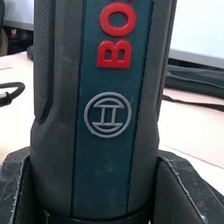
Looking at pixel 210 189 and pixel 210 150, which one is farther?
pixel 210 150

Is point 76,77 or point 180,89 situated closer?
point 76,77

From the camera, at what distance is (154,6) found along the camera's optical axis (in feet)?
0.212

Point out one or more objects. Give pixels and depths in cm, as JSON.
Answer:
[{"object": "screwdriver", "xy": [104, 84], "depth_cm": 6.5}]

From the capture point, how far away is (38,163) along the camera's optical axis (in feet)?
0.235

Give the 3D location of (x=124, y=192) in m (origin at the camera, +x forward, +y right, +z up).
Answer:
(0.072, 0.003, -0.021)

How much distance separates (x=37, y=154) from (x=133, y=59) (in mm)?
36

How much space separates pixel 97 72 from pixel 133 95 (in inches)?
0.41

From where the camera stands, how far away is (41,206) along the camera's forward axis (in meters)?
0.075

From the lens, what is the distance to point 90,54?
6.3 cm

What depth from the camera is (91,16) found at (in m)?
0.062

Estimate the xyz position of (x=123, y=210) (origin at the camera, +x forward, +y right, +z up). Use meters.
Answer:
(0.073, 0.003, -0.027)

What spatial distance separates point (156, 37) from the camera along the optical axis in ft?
0.219

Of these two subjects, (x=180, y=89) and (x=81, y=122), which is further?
(x=180, y=89)

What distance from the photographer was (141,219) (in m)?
0.080

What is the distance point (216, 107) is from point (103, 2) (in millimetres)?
527

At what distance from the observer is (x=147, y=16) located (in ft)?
0.212

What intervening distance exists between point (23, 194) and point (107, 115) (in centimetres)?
2.9
